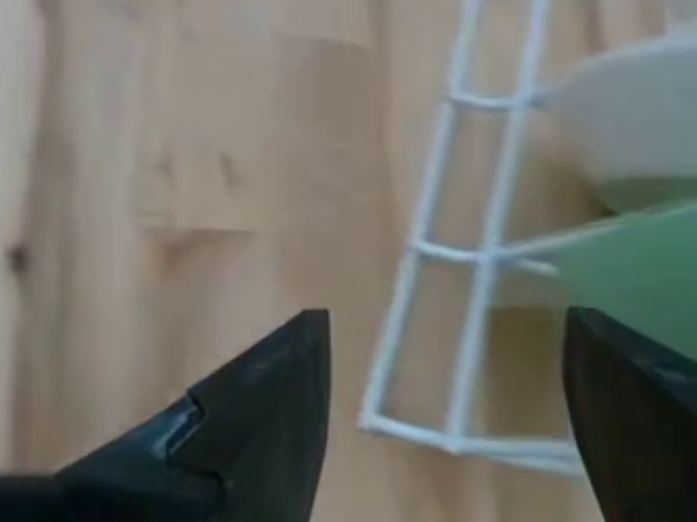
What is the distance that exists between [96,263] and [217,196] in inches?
1.85

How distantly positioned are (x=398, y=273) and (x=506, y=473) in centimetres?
9.0

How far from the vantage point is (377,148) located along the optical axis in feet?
0.895

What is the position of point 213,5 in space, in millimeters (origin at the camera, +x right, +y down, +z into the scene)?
(-52, -99, 259)

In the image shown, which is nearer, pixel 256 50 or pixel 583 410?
pixel 583 410

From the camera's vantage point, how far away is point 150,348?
8.96 inches

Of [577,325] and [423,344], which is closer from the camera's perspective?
[577,325]

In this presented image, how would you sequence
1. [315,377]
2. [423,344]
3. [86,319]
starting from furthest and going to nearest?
[423,344]
[86,319]
[315,377]

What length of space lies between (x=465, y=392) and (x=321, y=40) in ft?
0.501

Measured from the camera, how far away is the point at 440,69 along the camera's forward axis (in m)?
0.292

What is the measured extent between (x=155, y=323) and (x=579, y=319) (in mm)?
165

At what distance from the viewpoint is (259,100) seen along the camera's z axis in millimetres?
258

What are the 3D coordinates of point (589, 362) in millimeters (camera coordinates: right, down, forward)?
(33, 14, 92)

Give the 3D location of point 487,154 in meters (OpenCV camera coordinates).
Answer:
(0.061, -0.047, 0.291)

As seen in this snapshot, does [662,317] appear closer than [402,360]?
Yes

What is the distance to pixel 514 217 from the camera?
0.289 m

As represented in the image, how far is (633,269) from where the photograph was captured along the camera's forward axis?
170 mm

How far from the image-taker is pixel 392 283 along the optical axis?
264 mm

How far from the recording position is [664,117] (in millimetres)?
181

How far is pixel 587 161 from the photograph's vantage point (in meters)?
0.235

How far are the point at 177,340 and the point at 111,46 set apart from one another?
10.7 centimetres

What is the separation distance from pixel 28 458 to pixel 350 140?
0.157 metres

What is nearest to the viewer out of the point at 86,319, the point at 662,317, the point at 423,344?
the point at 662,317
